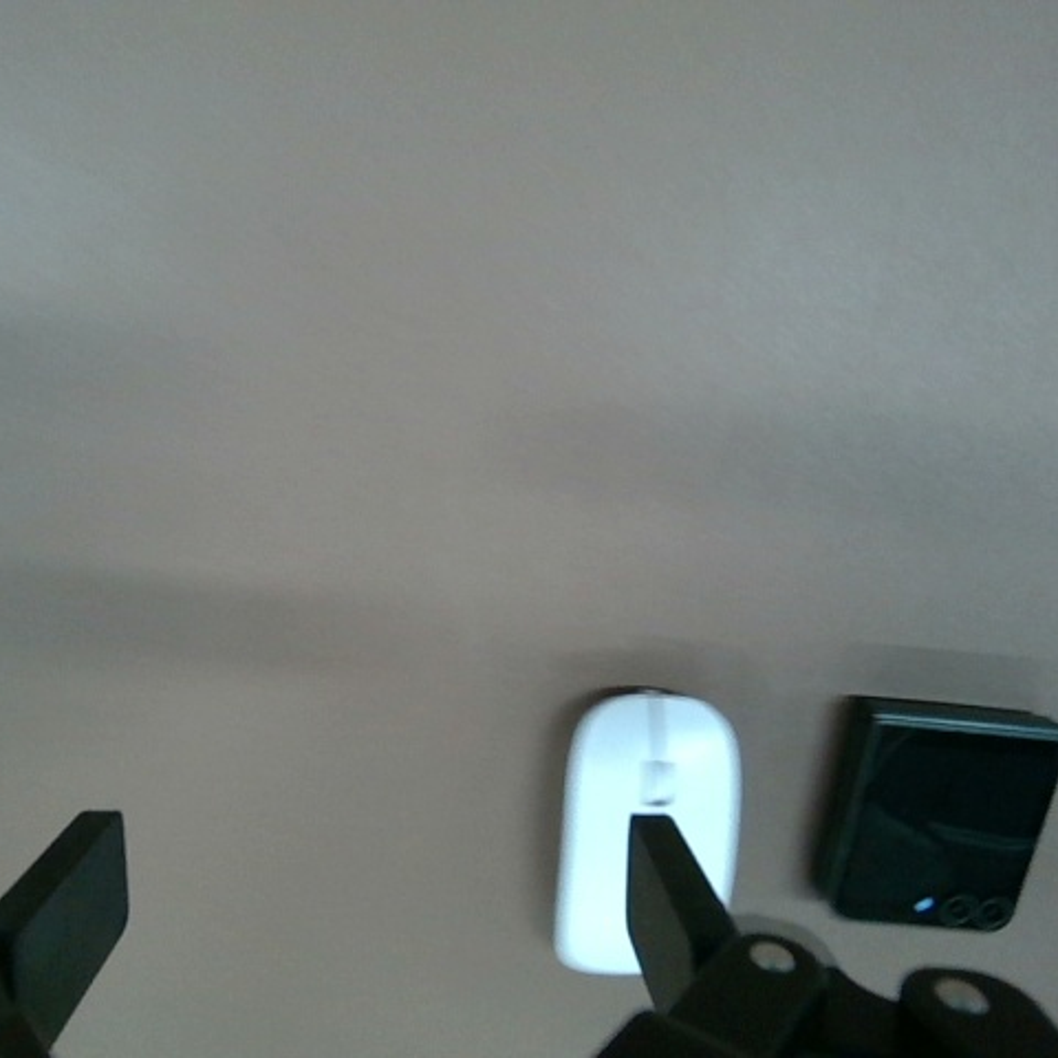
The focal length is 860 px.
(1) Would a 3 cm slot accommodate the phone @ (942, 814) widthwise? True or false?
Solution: False
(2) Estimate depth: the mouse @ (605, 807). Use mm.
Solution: It's roughly 290 mm from the lens.
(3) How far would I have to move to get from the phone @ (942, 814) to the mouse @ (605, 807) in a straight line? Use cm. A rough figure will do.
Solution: Around 12 cm.
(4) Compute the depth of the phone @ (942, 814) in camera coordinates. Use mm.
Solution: Somewhere near 299 mm.
